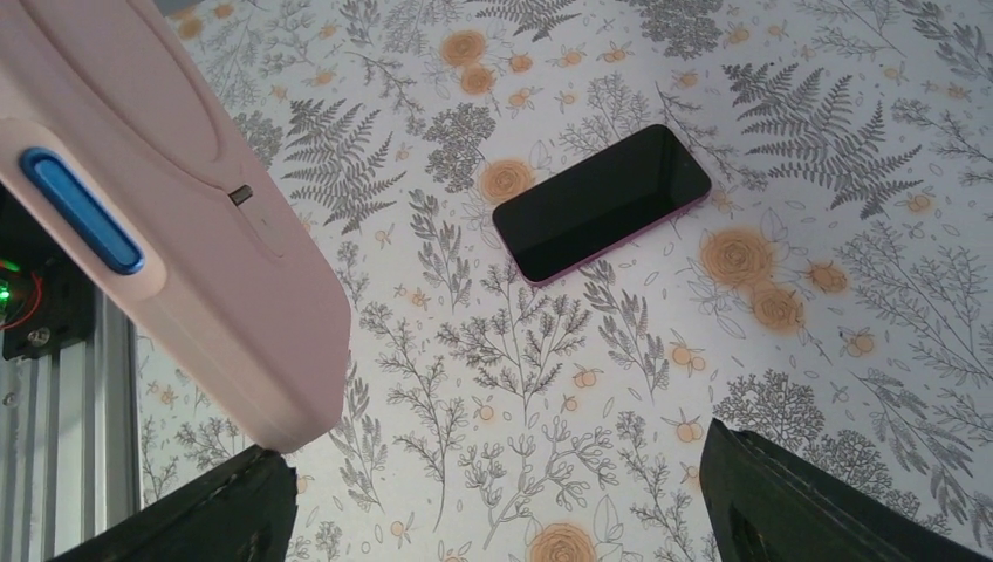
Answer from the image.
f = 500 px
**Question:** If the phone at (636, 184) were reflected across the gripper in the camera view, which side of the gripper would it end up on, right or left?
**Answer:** left

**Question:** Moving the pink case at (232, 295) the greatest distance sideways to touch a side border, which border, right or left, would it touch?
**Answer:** right

